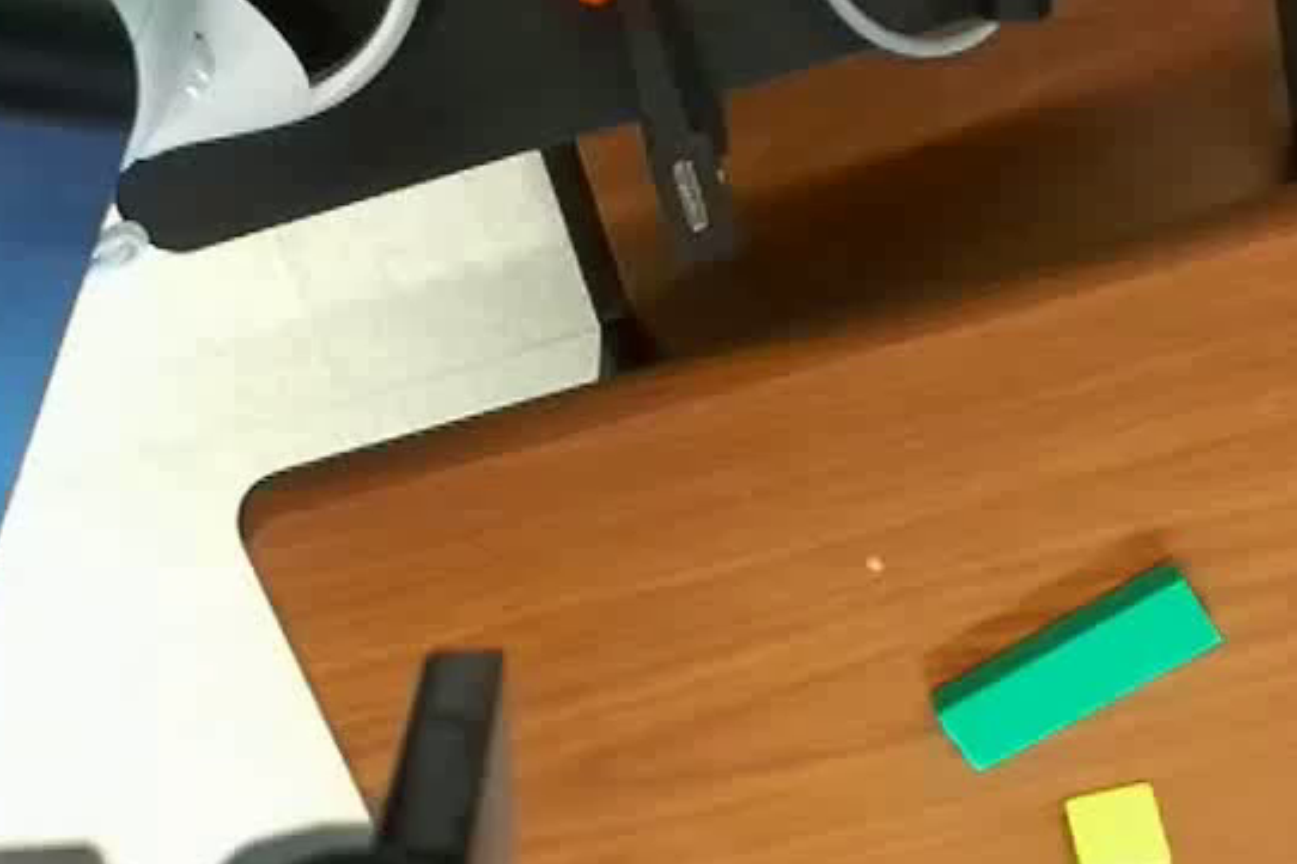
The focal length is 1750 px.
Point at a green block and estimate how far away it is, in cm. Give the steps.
Position in the image: (1135, 633)
Edge pixels: (949, 734), (1198, 600)
Apparent size = sqrt((1198 - 949)**2 + (734 - 600)**2) = 283 px
Actual size ~ 9.0 cm
Depth = focal length * actual size / apparent size = 1750 * 9.0 / 283 = 55.7 cm
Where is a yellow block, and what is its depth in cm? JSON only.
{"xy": [1113, 817], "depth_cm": 59.9}
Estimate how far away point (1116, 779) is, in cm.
59.4
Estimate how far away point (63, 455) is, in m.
1.38
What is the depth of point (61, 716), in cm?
149.8
